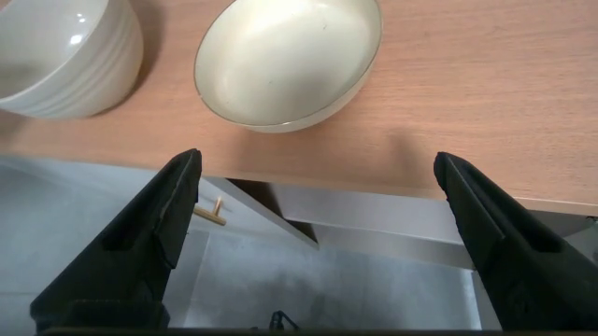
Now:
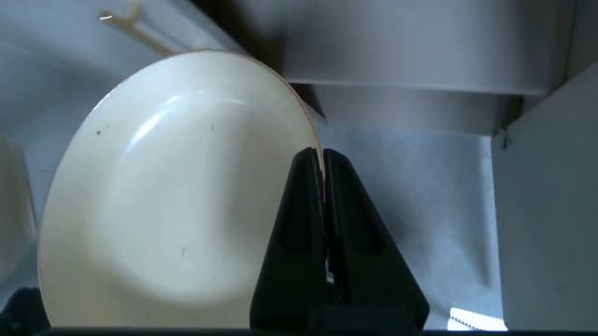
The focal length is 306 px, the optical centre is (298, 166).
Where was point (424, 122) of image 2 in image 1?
[410, 252]
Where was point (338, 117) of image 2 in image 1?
[330, 240]
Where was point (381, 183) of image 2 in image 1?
[370, 307]
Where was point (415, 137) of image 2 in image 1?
[401, 263]
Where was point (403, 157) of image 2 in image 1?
[390, 281]
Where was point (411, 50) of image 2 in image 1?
[399, 201]
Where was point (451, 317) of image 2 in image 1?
out of view
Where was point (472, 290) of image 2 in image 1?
out of view
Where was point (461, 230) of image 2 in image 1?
out of view
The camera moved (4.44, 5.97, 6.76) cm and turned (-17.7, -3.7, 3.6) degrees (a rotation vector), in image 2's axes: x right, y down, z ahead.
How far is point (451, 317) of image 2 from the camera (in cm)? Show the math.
Same point in image 1: out of view, so can't triangulate
Depth ≈ 78.1 cm
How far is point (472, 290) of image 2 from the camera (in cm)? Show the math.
Same point in image 1: out of view, so can't triangulate
Depth ≈ 76.1 cm
